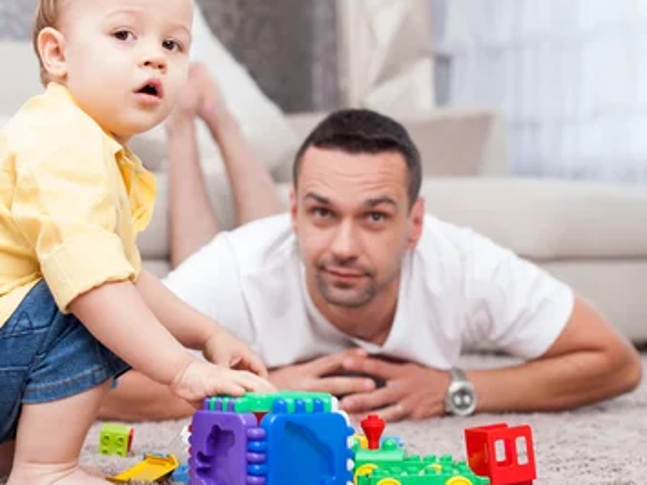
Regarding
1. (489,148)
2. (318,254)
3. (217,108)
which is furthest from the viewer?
(489,148)

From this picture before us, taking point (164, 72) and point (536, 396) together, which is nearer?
point (164, 72)

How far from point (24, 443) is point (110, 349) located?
0.13 metres

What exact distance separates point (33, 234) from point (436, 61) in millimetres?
3068

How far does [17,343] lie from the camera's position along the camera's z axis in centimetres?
115

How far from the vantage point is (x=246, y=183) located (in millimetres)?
2657

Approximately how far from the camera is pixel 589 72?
11.8 ft

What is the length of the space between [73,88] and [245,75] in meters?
2.26

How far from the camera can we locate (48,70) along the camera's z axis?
4.01 feet

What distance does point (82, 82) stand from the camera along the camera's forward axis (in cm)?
119

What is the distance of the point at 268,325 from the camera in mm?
1939

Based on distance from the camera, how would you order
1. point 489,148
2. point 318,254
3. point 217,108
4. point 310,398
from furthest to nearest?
point 489,148 → point 217,108 → point 318,254 → point 310,398

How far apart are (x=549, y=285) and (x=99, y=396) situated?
0.98 m

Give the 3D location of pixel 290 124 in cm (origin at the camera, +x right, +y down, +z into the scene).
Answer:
(-9, -33, 344)

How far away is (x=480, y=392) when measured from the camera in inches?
76.2

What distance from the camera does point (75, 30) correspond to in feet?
3.91

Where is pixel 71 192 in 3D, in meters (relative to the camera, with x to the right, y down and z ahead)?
(-0.23, -0.05, 1.12)

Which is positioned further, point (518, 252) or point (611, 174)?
point (611, 174)

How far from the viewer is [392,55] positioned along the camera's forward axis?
3926 mm

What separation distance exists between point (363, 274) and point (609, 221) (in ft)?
4.17

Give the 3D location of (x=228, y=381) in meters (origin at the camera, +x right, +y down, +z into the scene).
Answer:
(-0.09, 0.13, 1.10)

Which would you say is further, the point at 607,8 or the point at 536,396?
the point at 607,8

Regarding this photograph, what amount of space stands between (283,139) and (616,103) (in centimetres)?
102
